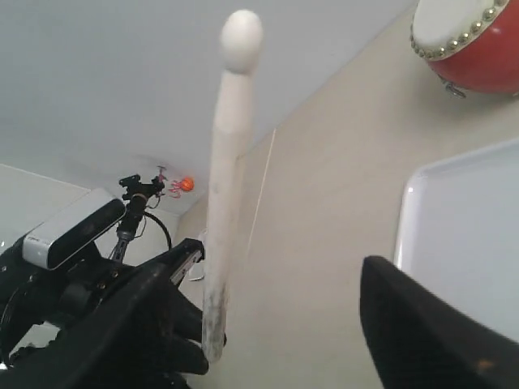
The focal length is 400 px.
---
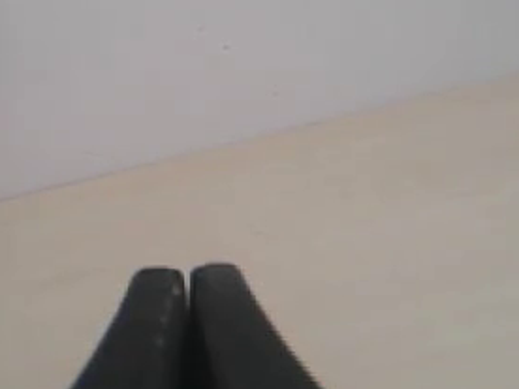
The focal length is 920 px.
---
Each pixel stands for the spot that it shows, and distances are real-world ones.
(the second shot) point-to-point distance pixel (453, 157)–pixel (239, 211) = 14.8 centimetres
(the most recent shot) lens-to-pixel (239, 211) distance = 62.2 centimetres
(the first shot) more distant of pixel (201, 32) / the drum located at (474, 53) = pixel (201, 32)
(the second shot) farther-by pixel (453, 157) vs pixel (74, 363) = 12.8 centimetres
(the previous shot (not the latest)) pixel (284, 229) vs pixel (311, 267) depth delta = 15.2 centimetres
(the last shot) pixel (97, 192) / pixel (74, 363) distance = 19.8 centimetres
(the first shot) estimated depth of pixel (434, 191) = 44.3 centimetres
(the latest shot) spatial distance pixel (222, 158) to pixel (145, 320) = 59.6 centimetres
